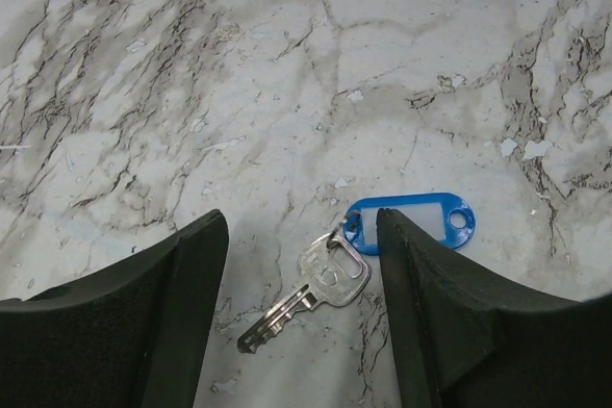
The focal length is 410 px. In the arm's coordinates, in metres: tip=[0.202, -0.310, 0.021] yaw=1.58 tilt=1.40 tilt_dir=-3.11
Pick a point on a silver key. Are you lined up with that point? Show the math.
Silver key: at (320, 288)
Spot straight below the gripper: (305, 229)
Gap right in the image ~ 0.006 m
Gap up in the image ~ -0.023 m
Image right, in the arm's axes = (cos(yaw), sin(yaw)) = (cos(1.58), sin(1.58)) = (-0.009, 1.000)
Image up, in the arm's axes = (-sin(yaw), cos(yaw)) = (-1.000, -0.009)
Move = gap right * image right + gap up * image up = 0.006 * (-0.009, 1.000) + (-0.023) * (-1.000, -0.009) = (0.023, 0.006) m
New position = tip + move = (0.202, -0.310) + (0.023, 0.006) = (0.225, -0.304) m
Length of the move = sqrt(0.023**2 + 0.006**2) = 0.024 m
Lined up (within 0.02 m)? 0.024 >= 0.02, so no
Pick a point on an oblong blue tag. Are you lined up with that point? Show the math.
Oblong blue tag: at (432, 214)
Spot straight below the gripper: (305, 229)
Gap right in the image ~ 0.049 m
Gap up in the image ~ 0.003 m
Image right, in the arm's axes = (cos(yaw), sin(yaw)) = (cos(1.58), sin(1.58)) = (-0.009, 1.000)
Image up, in the arm's axes = (-sin(yaw), cos(yaw)) = (-1.000, -0.009)
Move = gap right * image right + gap up * image up = 0.049 * (-0.009, 1.000) + 0.003 * (-1.000, -0.009) = (-0.003, 0.049) m
New position = tip + move = (0.202, -0.310) + (-0.003, 0.049) = (0.199, -0.261) m
Length of the move = sqrt((-0.003)**2 + 0.049**2) = 0.049 m
Lined up (within 0.02 m)? 0.049 >= 0.02, so no
